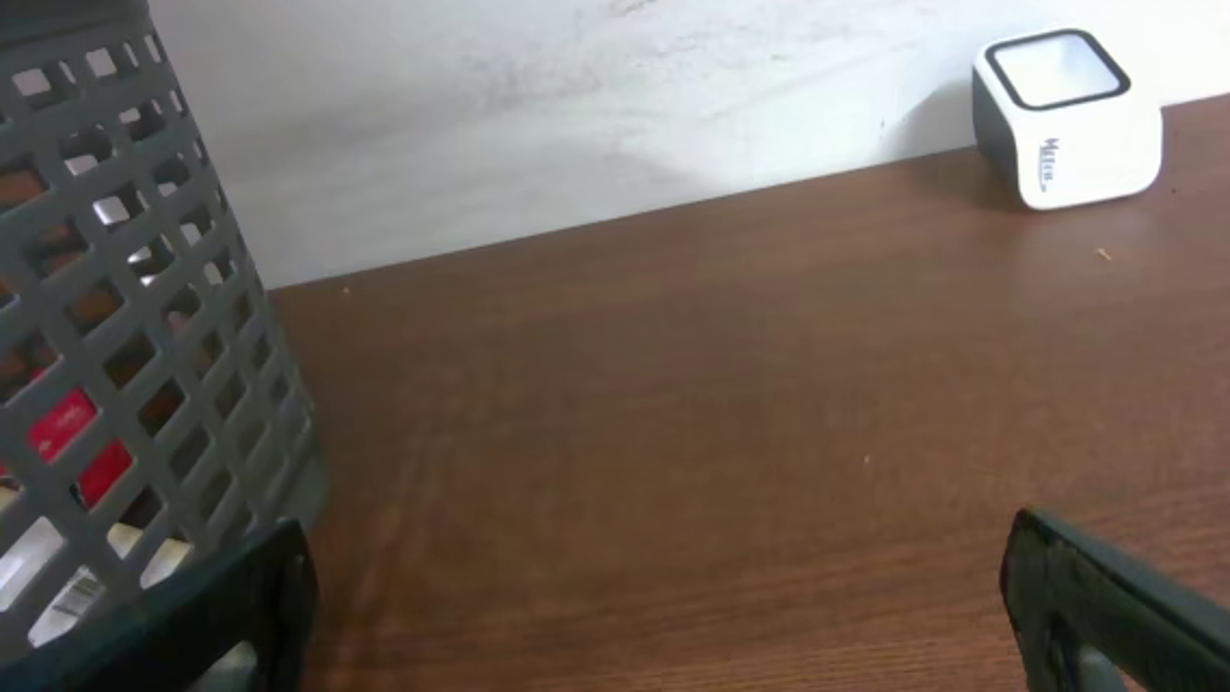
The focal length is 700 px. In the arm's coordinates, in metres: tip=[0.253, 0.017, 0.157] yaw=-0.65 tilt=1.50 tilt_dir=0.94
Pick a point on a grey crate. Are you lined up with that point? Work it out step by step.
Grey crate: at (111, 267)
Spot straight below the gripper: below the image
Error right in the image ~ -0.207 m
Error up in the image ~ 0.160 m
Image right, in the arm's axes = (cos(yaw), sin(yaw)) = (cos(-0.65), sin(-0.65)) = (0.796, -0.605)
Image up, in the arm's axes = (-sin(yaw), cos(yaw)) = (0.605, 0.796)
Move = error right * image right + error up * image up = -0.207 * (0.796, -0.605) + 0.160 * (0.605, 0.796) = (-0.068, 0.253) m
Goal = tip + move = (0.253, 0.017) + (-0.068, 0.253) = (0.185, 0.270) m
Distance to move = sqrt((-0.068)**2 + 0.253**2) = 0.262 m
Lined up (within 0.02 m)? 0.262 >= 0.02, so no
